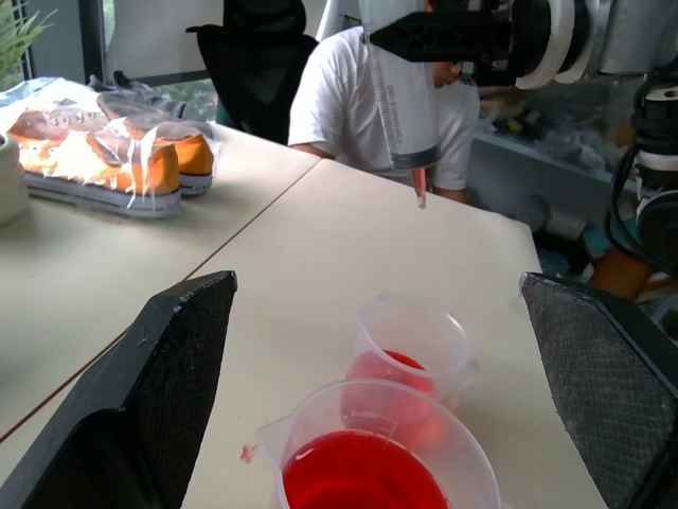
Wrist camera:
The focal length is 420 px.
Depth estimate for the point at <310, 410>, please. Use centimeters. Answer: Approximately 19.8 cm
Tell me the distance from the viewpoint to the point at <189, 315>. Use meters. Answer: Approximately 0.074 m
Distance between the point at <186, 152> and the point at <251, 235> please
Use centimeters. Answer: Approximately 13.0 cm
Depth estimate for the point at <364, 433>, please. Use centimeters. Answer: Approximately 21.9 cm
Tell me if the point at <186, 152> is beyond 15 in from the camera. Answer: Yes
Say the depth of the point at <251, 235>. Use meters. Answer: Approximately 0.484 m
